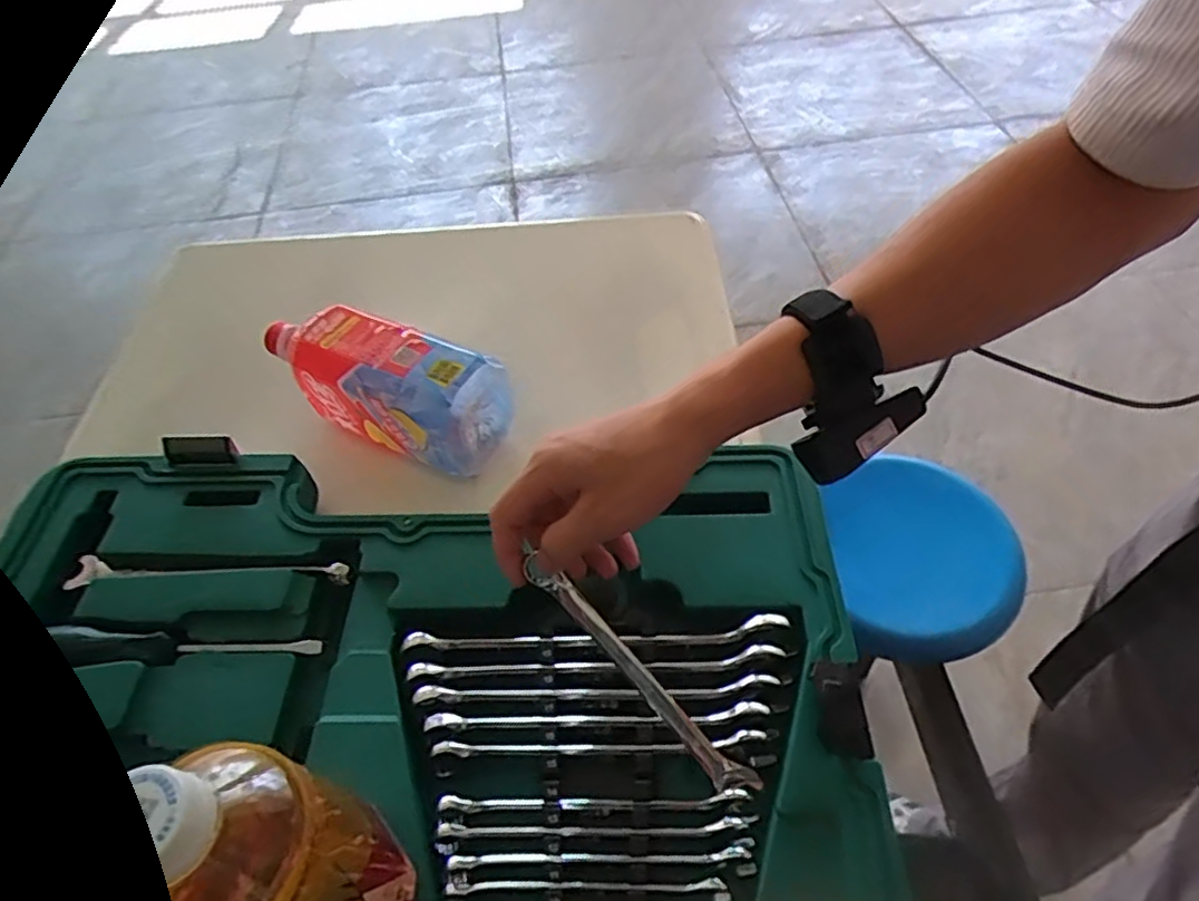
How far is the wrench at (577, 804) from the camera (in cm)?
37.8
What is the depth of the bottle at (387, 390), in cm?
55.8
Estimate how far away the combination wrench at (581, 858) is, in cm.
36.3
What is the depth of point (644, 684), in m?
0.383
